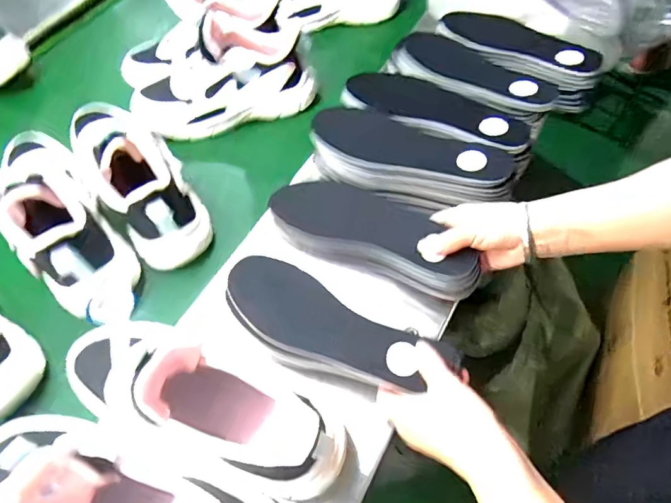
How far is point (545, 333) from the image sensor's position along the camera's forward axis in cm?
88.1

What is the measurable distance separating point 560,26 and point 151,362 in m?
0.633

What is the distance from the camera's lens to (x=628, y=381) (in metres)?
0.844

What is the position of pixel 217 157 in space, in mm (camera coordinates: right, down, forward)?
(-163, -130, 628)

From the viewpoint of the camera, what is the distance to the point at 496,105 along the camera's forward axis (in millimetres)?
551

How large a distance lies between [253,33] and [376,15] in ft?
0.870

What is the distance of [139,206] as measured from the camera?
43.9 centimetres

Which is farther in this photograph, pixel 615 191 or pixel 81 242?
pixel 81 242

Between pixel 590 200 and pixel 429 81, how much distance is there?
0.852 ft

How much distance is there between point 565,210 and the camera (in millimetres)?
388

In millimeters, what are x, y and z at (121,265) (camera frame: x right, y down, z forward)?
(-231, 15, 491)

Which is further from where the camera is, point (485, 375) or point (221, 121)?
point (485, 375)

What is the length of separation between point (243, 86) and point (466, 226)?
0.360 metres

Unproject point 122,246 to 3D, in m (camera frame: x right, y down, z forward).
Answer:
(-0.238, -0.006, 0.507)

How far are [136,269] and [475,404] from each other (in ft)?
1.239

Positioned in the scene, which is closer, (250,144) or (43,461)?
(43,461)

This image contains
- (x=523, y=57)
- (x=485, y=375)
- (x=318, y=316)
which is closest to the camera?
(x=318, y=316)

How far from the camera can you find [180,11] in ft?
1.985

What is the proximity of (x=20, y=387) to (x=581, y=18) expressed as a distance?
30.49 inches

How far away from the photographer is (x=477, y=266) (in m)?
0.427

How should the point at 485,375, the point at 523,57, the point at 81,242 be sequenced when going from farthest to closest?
the point at 485,375, the point at 523,57, the point at 81,242

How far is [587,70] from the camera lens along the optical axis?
1.863 feet

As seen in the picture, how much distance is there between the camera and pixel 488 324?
2.704 feet
